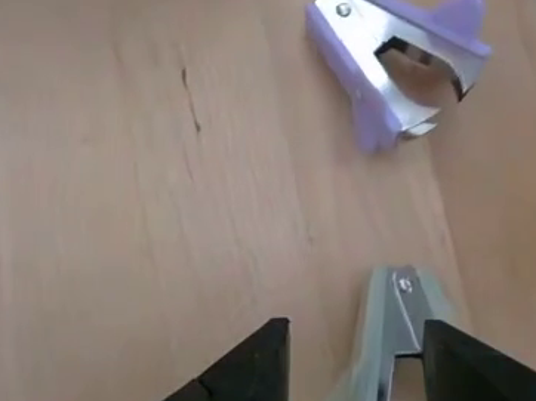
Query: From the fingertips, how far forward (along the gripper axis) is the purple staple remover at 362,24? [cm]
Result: Roughly 6.4 cm
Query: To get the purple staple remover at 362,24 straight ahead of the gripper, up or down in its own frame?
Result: Up
